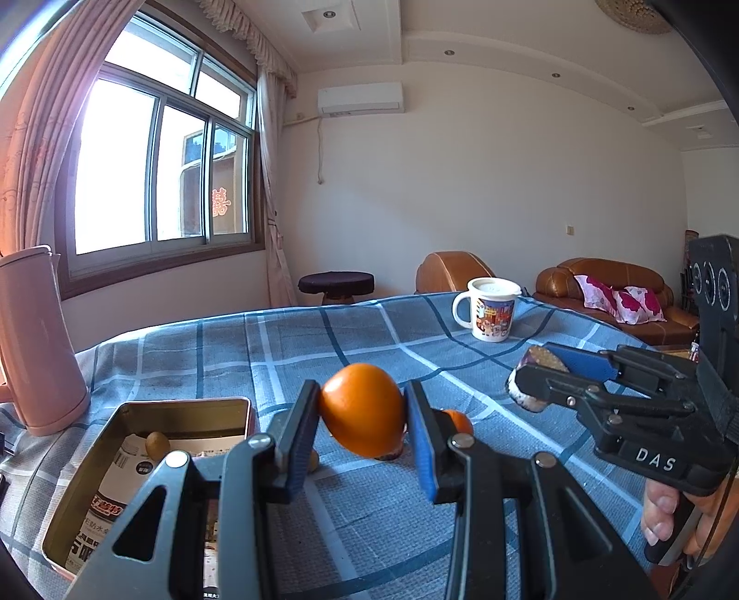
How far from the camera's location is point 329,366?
15.27 inches

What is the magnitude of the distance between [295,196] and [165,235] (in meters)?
1.454

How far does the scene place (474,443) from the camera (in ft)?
0.247

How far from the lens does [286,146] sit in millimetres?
2325

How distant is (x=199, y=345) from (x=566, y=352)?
44.1 cm

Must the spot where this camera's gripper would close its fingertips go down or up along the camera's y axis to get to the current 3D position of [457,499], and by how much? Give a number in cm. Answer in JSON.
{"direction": "down", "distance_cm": 1.7}

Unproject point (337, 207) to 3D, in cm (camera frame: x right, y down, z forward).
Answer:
(-22.1, -99.6, 246.5)

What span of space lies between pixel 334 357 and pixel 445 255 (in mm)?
1320

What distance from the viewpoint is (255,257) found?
2.184 metres

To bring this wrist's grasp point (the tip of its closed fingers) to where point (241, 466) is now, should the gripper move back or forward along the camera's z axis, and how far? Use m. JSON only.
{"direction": "back", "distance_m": 0.066}

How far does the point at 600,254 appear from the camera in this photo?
7.218ft

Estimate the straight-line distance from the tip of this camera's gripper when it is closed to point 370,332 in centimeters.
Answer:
33.8

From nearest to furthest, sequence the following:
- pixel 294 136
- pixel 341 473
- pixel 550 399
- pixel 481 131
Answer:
pixel 550 399 < pixel 341 473 < pixel 481 131 < pixel 294 136

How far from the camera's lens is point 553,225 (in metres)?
2.220

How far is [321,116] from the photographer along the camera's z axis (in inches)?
86.51

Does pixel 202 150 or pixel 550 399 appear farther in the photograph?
pixel 202 150

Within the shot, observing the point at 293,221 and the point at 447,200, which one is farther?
the point at 293,221

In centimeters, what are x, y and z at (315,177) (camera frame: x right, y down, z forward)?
(-43.2, -129.9, 239.9)

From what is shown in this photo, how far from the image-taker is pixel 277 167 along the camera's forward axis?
7.070 ft

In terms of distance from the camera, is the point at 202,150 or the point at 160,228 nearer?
the point at 160,228

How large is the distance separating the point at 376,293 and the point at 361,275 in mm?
398

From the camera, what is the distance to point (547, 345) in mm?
158

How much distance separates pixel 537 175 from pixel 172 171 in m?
3.006

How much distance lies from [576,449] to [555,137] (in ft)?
10.443

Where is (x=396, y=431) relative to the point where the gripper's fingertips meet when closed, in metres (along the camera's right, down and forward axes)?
(0.014, 0.010, -0.027)

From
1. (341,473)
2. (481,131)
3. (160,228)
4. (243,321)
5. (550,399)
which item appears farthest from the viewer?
(481,131)

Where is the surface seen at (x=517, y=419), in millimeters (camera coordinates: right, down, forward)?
(161, 107, 247)
